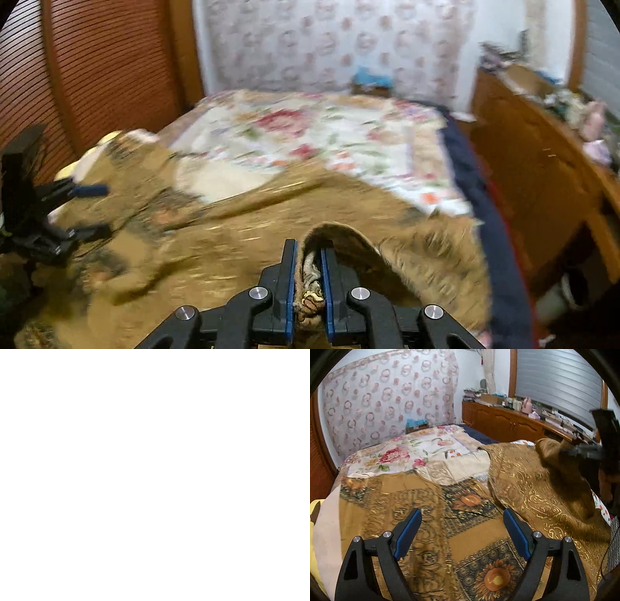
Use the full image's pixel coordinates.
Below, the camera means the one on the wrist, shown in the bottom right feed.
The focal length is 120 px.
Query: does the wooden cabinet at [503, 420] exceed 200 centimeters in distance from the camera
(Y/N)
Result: N.
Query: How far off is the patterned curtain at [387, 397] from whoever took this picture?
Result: 113.8 centimeters.
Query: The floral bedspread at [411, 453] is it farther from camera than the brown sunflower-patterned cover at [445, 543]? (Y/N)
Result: Y.
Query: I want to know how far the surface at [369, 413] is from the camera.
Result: 110.6 centimeters.
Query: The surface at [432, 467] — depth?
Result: 25.3 centimeters.
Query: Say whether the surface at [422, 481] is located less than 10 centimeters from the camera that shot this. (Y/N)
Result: N.
